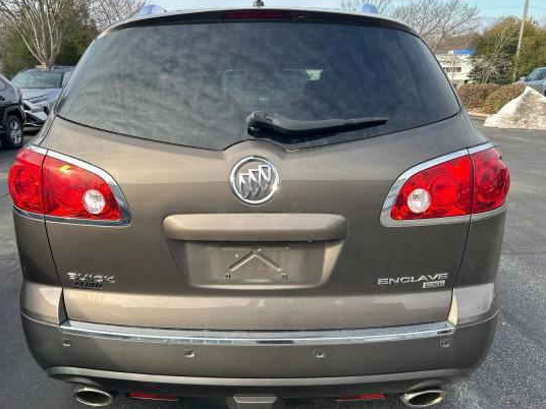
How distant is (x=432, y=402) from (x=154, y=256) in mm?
1270

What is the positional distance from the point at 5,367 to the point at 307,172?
2.26 metres

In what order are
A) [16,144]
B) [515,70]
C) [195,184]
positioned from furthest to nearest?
1. [515,70]
2. [16,144]
3. [195,184]

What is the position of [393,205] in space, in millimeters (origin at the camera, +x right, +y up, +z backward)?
(424, -2, -1656)

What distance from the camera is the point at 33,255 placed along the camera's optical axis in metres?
1.73

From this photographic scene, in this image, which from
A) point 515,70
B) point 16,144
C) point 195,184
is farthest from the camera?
point 515,70

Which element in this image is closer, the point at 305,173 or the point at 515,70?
the point at 305,173

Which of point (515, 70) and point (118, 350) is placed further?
point (515, 70)

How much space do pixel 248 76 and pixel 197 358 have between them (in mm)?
1055

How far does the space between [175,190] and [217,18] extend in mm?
759

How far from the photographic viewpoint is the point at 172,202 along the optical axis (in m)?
1.62

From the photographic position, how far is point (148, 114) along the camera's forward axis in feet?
5.62

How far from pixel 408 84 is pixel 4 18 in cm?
3158

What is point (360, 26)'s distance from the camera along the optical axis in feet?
6.32

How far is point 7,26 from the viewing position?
29.6 m

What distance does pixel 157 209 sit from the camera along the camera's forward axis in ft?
5.32

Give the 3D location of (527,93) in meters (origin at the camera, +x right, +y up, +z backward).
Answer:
(8.82, 3.87, -16.64)

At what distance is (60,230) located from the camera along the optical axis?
1677mm

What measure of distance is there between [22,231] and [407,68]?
1631mm

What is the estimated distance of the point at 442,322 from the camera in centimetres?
173

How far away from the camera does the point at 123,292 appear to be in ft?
5.52

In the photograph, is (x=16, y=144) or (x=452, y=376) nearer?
(x=452, y=376)

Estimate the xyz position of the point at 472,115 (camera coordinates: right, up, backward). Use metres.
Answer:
(8.90, 3.98, -21.32)
